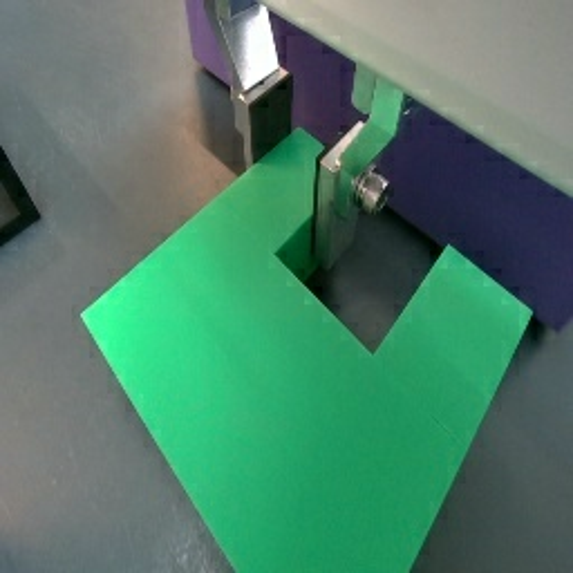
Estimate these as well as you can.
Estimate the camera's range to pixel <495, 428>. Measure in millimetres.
130 millimetres
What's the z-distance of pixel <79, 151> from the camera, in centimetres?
19.3 centimetres
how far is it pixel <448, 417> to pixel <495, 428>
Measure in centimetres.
4.7 centimetres
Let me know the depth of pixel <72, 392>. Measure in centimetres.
13.3 centimetres
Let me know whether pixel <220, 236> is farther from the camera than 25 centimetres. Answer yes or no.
no
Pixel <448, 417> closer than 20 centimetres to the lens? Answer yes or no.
yes
